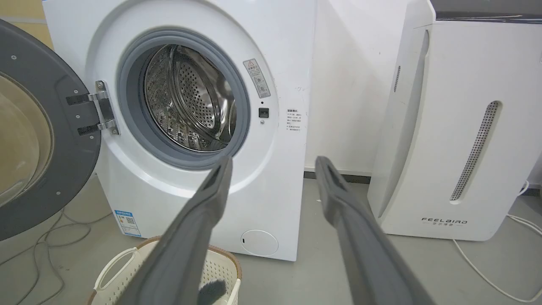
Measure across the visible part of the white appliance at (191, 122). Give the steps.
Actual size: about 55.9 cm
Edge pixels: (44, 112), (306, 131)
Apparent size = sqrt((306 - 44)^2 + (131 - 112)^2) = 263 px
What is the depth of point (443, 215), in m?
0.651
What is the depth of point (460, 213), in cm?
63.4
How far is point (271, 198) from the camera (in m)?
0.535
